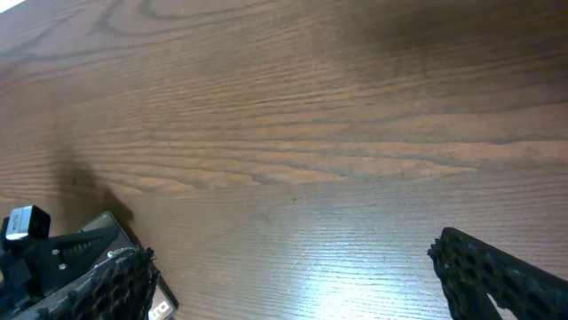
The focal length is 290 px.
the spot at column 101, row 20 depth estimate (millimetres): 420
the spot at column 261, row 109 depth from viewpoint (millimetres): 315
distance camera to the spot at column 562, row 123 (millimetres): 217
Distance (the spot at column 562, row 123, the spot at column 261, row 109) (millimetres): 256
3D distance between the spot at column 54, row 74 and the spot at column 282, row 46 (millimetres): 397
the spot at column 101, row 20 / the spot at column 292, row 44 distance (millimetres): 311
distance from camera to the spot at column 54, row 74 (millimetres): 459
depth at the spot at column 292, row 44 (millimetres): 304
